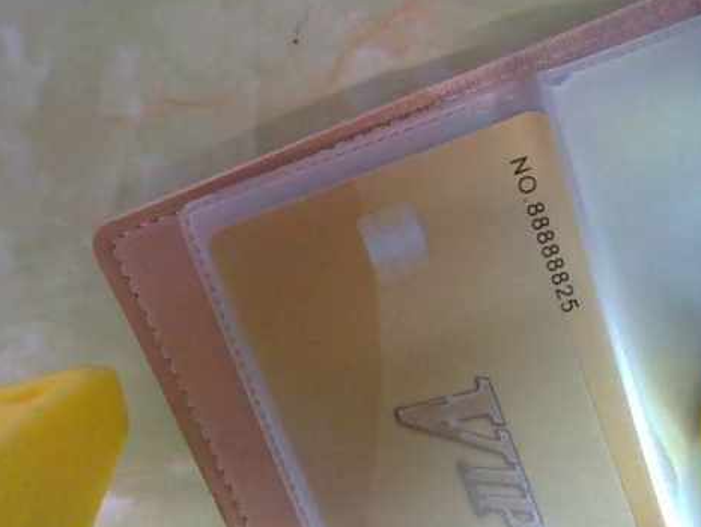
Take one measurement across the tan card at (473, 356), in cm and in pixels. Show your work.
Actual size ≈ 5.6 cm
Endpoints: (258, 416), (601, 321)
Size in the image = √((601 − 258)² + (416 − 321)²) = 356 px
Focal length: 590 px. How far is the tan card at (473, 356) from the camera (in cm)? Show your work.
Distance = focal length × actual size ÷ size in the image = 590 × 5.6 ÷ 356 = 9.3 cm
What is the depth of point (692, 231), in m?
0.09
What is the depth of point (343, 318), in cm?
9.1
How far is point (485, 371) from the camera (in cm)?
9.2
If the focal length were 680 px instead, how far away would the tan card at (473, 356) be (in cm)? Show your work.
Distance = focal length × actual size ÷ size in the image = 680 × 5.6 ÷ 356 = 10.7 cm
